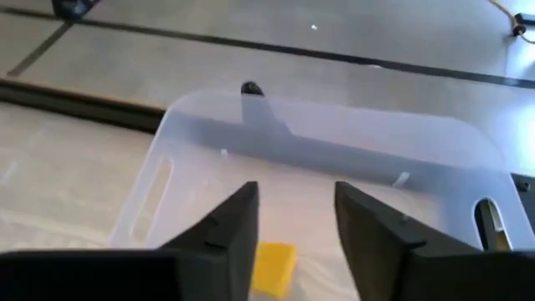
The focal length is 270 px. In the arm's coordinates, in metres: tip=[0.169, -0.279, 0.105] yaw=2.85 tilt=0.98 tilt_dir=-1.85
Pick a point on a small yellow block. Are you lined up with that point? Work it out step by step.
Small yellow block: at (272, 288)
Where the gripper would land if lowered vertically: (284, 259)
Offset right in the picture ≈ -0.008 m
Offset up in the picture ≈ -0.017 m
Picture right, in the arm's axes = (cos(yaw), sin(yaw)) = (cos(2.85), sin(2.85)) = (-0.958, 0.287)
Picture up, in the arm's axes = (-sin(yaw), cos(yaw)) = (-0.287, -0.958)
Move = offset right * picture right + offset up * picture up = -0.008 * (-0.958, 0.287) + (-0.017) * (-0.287, -0.958) = (0.013, 0.014) m
Target = tip + move = (0.169, -0.279) + (0.013, 0.014) = (0.182, -0.265) m
Length of the move = sqrt(0.013^2 + 0.014^2) = 0.019 m
Lined up (within 0.02 m)? 0.019 < 0.02, so yes
